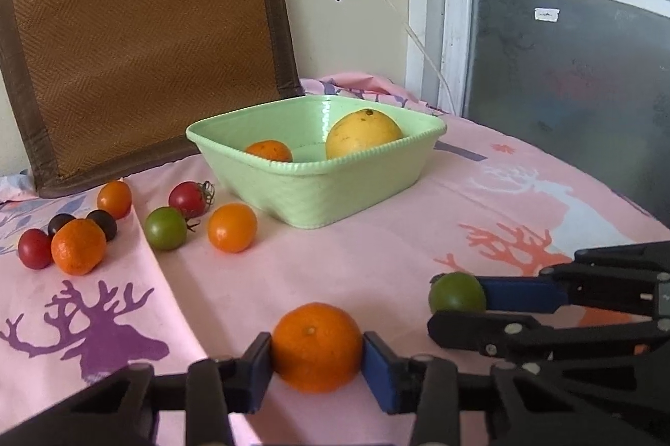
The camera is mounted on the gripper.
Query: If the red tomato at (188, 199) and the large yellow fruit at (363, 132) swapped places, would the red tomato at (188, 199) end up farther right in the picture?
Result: yes
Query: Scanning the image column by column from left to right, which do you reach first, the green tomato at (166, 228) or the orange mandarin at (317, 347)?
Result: the green tomato
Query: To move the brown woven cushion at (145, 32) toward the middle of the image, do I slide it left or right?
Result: right
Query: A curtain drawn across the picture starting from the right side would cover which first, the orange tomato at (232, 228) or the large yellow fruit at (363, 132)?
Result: the large yellow fruit
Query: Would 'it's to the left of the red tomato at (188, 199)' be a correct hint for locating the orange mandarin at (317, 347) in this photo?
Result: no
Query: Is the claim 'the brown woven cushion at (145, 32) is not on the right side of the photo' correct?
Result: yes
